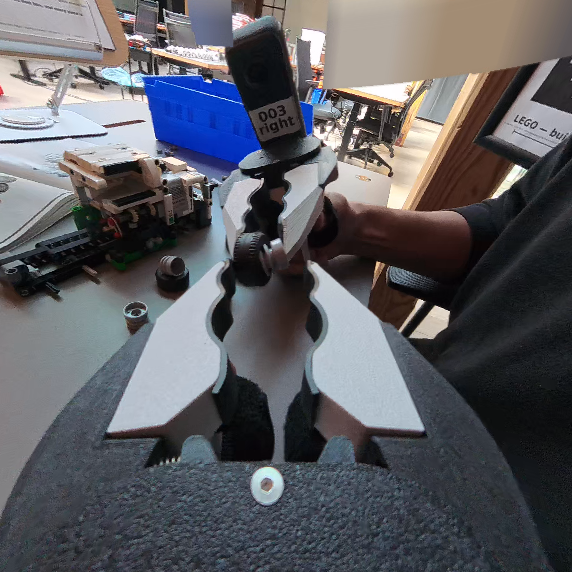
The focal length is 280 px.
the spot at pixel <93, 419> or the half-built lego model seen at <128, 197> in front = the spot at pixel <93, 419>
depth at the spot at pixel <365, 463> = 67mm
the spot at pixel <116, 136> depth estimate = 534mm
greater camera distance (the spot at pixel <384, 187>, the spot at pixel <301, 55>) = the spot at pixel <301, 55>
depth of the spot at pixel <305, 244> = 195mm
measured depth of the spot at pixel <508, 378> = 202mm
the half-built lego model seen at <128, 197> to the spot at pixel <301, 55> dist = 3501mm
